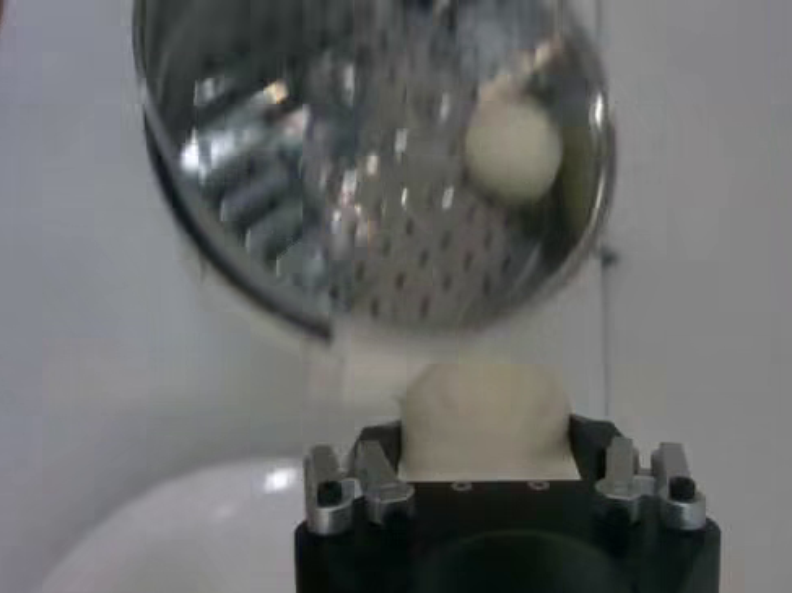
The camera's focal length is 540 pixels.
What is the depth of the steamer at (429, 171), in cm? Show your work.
Physical size ≈ 28.7 cm
Opposite edges: (155, 171), (615, 171)
Apparent size = 615 − 155 = 460 px
Depth = focal length × physical size / apparent size = 540 × 28.7 / 460 = 33.7 cm
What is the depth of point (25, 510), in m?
0.37
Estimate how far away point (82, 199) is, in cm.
42.0
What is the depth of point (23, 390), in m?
0.38
